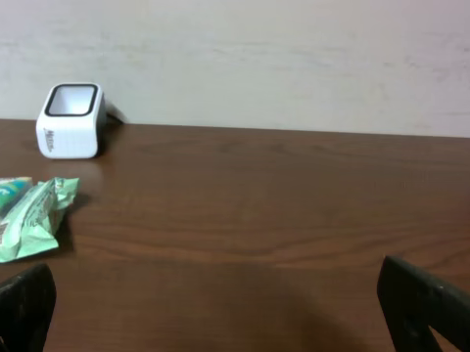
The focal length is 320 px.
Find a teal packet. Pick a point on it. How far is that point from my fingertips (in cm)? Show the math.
Where the fingertips would meet: at (209, 291), depth ~ 9.5 cm
Teal packet: at (23, 236), depth ~ 29.8 cm
Ahead = object depth - fingertip depth = 29.8 - 9.5 = 20.3 cm
Right of the fingertips ~ -17.7 cm
Down from the fingertips ~ 2.3 cm
Straight-line distance = sqrt(ahead**2 + right**2 + down**2) = sqrt(20.3**2 + (-17.7)**2 + 2.3**2) = 27.0 cm
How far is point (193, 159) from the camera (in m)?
0.499
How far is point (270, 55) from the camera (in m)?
0.546
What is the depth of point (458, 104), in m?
0.575
